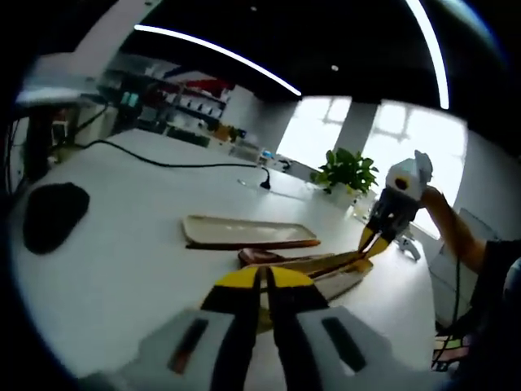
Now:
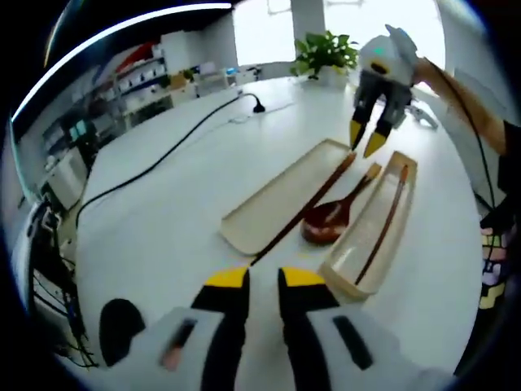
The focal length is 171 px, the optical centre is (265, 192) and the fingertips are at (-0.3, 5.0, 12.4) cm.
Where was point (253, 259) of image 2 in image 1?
[189, 244]
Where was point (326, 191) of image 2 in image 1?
[280, 248]
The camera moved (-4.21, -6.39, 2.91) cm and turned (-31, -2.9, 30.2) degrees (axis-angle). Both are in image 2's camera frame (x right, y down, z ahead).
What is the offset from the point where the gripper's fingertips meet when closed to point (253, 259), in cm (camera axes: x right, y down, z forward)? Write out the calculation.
Same point in image 1: (189, 244)
Lens distortion: small
Without the rotation = (189, 244) rotated by (31, 2.9, -30.2) degrees = (214, 180)
Disparity in y = 180 - 259 = -79 px
Pixels from centre = 180 - 192 = -12 px
Depth = (focal length * move down - pixels from centre * move ahead) / disparity = (171 * (-6.39) - (-12) * 2.91) / (-79) = (-1092.69 - (-34.92)) / (-79) = -1057.77 / (-79) = 13.4 cm
Right of the camera ≈ -1.0 cm
Down from the camera ≈ 5.5 cm
From the fingertips = (right, down, depth) - fingertips = (-1.0, 5.5, 13.4) - (-0.3, 5.0, 12.4) = (-0.7, 0.5, 1.0) cm
Is that point where the fingertips would close? maybe
